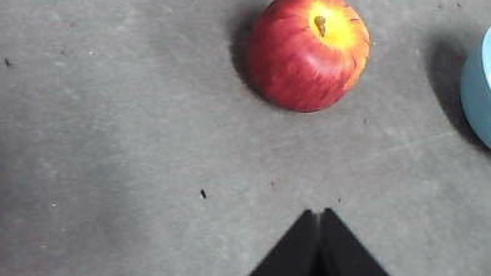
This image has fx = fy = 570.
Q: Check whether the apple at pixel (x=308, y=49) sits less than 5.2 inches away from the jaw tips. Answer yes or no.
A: no
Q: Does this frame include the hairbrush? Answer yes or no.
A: no
